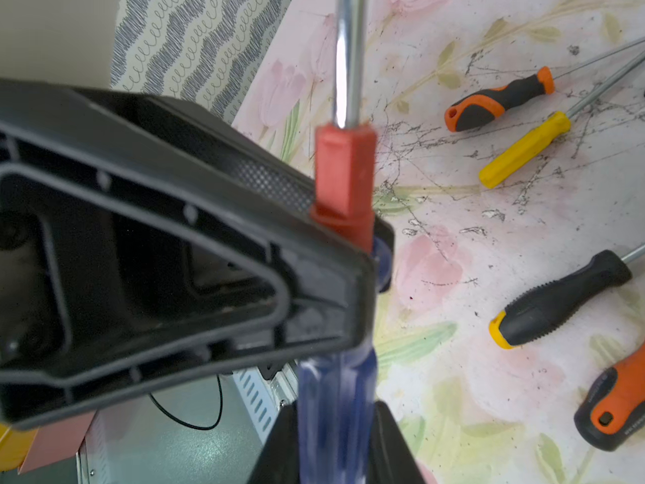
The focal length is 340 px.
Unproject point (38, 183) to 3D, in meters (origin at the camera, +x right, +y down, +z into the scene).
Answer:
(-0.052, -0.010, 0.062)

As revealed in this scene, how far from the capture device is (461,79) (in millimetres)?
307

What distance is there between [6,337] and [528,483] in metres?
0.282

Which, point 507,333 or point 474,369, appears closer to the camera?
point 507,333

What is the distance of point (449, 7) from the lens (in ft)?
1.079

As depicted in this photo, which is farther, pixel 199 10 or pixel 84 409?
pixel 199 10

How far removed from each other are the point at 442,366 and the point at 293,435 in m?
0.223

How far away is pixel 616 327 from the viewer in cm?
20.9

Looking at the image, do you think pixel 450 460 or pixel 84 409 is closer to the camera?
pixel 84 409

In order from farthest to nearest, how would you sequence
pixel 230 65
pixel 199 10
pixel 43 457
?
1. pixel 43 457
2. pixel 230 65
3. pixel 199 10

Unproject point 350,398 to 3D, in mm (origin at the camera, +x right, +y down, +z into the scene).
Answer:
(6, 32, 75)

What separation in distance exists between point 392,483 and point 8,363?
0.078 metres

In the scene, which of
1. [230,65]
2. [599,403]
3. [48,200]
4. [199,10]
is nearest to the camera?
[48,200]

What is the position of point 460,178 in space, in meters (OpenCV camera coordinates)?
(0.120, -0.052, 0.291)

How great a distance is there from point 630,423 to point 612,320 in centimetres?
5.6

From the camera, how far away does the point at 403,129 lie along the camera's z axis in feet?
1.113

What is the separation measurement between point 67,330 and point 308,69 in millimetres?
461

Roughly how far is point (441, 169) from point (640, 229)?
0.143m

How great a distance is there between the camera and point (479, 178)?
0.280 m

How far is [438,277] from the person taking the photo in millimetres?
288

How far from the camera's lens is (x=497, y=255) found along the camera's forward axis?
0.260 metres

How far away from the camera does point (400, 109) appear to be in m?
0.347

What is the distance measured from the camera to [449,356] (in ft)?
0.887
